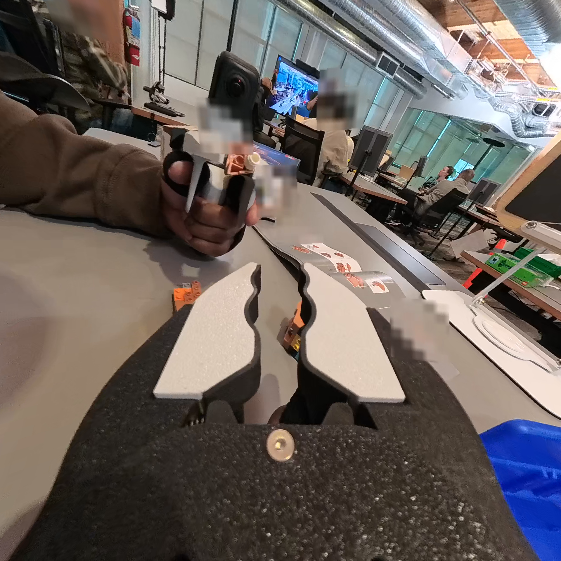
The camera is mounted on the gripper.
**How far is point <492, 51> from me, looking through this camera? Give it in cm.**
424.2 cm.

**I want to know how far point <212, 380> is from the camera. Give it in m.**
0.066 m.

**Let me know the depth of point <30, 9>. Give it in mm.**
1194 mm.

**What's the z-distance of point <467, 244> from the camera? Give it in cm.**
358.3 cm.

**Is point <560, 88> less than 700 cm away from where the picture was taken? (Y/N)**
Y.

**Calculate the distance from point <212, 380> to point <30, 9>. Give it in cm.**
219.1 cm.

